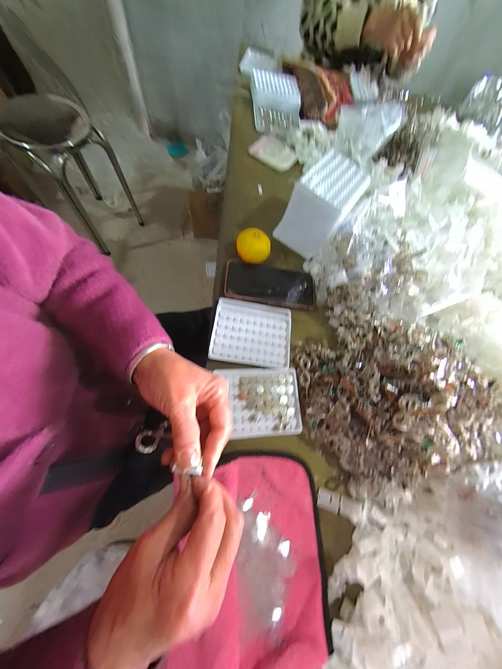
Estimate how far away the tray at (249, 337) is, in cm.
35.8
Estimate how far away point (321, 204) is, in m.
0.366
